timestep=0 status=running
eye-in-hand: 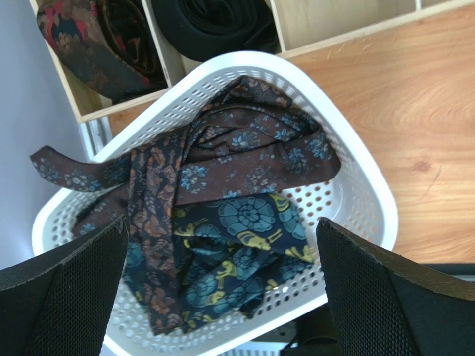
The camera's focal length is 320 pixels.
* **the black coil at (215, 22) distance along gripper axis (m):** 0.216
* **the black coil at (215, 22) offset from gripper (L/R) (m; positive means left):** 0.009
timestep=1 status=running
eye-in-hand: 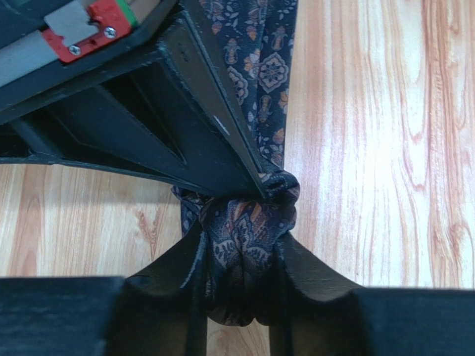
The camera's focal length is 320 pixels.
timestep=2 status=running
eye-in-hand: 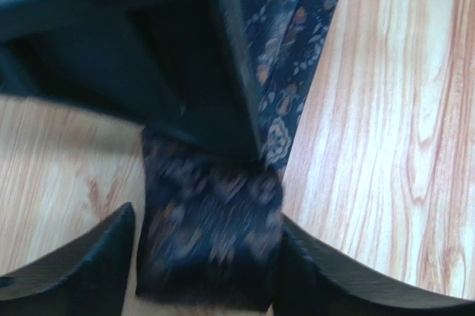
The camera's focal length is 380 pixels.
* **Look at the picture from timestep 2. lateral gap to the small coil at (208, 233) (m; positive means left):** -0.003
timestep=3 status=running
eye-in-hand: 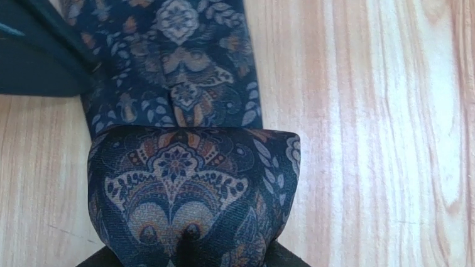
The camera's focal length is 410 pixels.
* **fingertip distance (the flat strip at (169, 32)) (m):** 0.076
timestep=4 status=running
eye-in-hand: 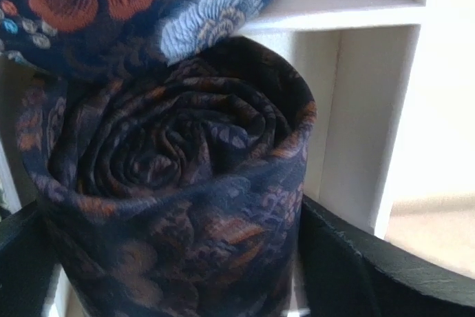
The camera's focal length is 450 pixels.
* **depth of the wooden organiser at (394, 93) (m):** 0.122
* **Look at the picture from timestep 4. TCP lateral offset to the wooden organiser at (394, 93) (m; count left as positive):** -0.060
